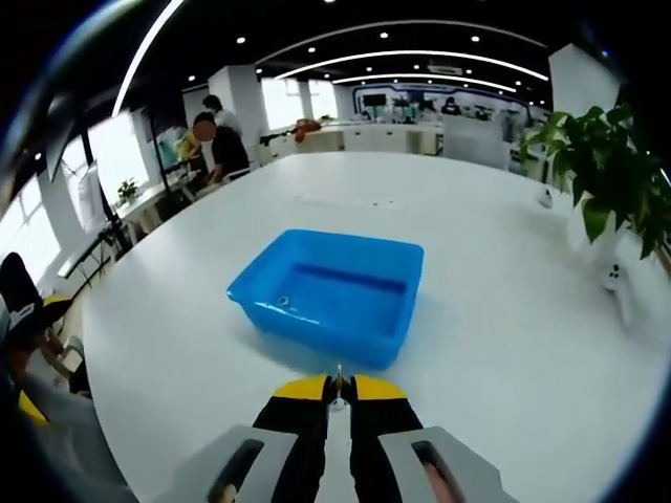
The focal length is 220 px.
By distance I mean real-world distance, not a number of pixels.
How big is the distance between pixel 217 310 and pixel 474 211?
1.555 ft

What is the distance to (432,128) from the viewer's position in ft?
7.133

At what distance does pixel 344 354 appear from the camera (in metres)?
0.181

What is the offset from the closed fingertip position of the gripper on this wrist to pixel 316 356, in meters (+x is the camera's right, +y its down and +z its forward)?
(-0.024, 0.020, 0.063)

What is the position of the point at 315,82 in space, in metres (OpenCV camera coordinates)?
(-0.623, -4.976, 4.382)

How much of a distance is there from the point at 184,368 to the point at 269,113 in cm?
561.0

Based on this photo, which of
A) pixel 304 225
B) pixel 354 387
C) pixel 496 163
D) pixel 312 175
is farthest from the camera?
pixel 496 163

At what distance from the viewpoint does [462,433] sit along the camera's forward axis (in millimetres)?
113

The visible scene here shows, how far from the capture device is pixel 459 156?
1147 mm

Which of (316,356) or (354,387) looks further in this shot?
(316,356)

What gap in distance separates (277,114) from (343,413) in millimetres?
5824

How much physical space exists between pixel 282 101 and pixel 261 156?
2.675 m

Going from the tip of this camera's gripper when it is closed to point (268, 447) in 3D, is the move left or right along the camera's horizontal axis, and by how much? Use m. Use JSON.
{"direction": "left", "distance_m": 0.023}

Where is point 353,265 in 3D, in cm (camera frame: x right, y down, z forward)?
(1.8, -0.2, 25.6)

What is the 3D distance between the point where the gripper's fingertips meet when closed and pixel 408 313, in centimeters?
6.0

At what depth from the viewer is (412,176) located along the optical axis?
55.5 cm

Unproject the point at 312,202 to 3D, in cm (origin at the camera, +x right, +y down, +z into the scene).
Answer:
(-5.5, -14.0, 46.5)

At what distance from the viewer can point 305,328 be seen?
17.5cm

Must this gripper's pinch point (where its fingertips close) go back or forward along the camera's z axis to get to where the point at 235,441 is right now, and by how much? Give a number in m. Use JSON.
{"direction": "back", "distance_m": 0.081}

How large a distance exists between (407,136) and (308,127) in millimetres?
1393

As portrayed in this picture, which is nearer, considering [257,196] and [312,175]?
[257,196]

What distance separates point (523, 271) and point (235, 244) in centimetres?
47.0

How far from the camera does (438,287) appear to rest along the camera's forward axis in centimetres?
23.6

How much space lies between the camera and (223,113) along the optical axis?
5.189ft

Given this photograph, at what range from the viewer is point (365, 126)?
2.293 m

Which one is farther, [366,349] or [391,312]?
[391,312]

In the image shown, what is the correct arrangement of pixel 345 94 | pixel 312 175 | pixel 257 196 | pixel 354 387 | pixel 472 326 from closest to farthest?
1. pixel 354 387
2. pixel 472 326
3. pixel 257 196
4. pixel 312 175
5. pixel 345 94
